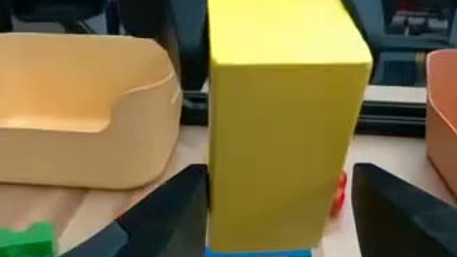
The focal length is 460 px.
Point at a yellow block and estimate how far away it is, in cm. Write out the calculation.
Location: (288, 51)
Edges: (211, 120), (356, 119)
Size in the image = √((356 - 211)² + (120 - 119)²) = 145 px
Real size ≈ 2.9 cm
Distance = focal length · real size / size in the image = 460 · 2.9 / 145 = 9.2 cm
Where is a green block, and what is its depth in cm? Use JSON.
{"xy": [6, 253], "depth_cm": 35.4}
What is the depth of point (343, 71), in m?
0.084
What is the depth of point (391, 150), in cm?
56.0
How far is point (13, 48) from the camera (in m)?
0.583
